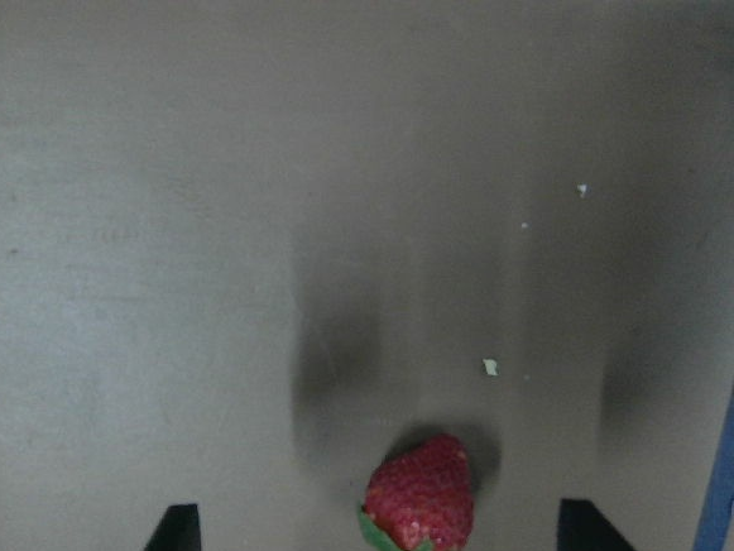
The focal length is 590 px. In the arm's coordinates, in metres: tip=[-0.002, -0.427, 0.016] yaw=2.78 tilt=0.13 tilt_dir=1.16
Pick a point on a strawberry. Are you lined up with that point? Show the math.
Strawberry: pixel (415, 517)
Where the gripper would land: (376, 516)
Error right in the picture ≈ 0.010 m
Error up in the picture ≈ 0.003 m
Picture right, in the arm's axes = (cos(yaw), sin(yaw)) = (cos(2.78), sin(2.78)) = (-0.935, 0.354)
Picture up, in the arm's axes = (-sin(yaw), cos(yaw)) = (-0.354, -0.935)
Move = error right × picture right + error up × picture up = 0.010 × (-0.935, 0.354) + 0.003 × (-0.354, -0.935) = (-0.010, 0.001) m
Goal = tip + move = (-0.002, -0.427) + (-0.010, 0.001) = (-0.012, -0.426) m
Length of the move = √((-0.010)² + 0.001²) = 0.010 m
Lined up (within 0.02 m)? 0.010 < 0.02, so yes
